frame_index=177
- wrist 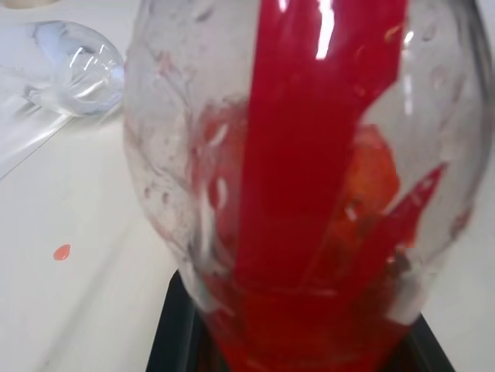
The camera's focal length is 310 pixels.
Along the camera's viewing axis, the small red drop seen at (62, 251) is 169 millimetres out.
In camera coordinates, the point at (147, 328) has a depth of 139 millimetres.
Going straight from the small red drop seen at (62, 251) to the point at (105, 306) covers 47 millimetres.
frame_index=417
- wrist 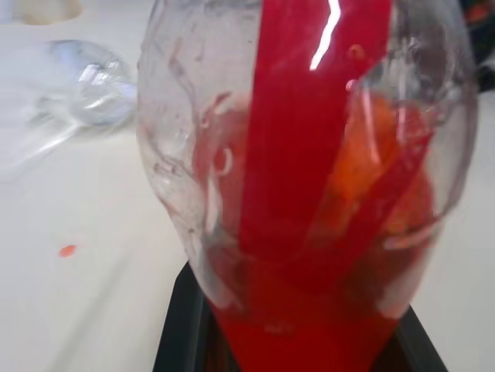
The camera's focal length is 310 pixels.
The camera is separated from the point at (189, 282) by 70 millimetres.
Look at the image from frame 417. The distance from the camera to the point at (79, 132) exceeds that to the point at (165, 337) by 210 millimetres.
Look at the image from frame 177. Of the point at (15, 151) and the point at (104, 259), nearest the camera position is the point at (104, 259).
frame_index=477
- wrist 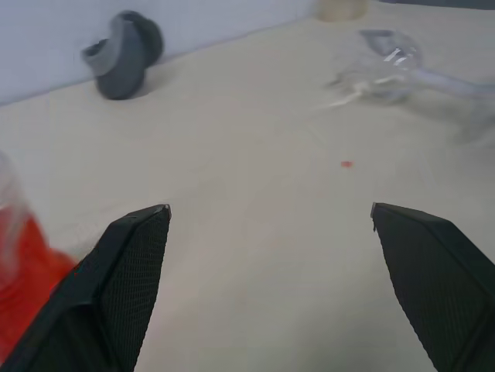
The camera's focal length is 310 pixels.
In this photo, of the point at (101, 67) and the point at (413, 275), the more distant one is the point at (101, 67).
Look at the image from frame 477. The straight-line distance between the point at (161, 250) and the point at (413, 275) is 71 millimetres.
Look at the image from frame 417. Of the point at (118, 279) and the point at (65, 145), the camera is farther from the point at (65, 145).
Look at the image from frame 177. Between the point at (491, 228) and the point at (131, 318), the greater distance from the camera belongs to the point at (491, 228).
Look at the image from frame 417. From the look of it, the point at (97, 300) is 158 millimetres from the camera.
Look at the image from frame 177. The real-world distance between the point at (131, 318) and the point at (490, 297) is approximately 169 millimetres.
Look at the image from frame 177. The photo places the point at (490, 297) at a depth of 141 millimetres.
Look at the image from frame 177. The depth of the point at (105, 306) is 147 millimetres.
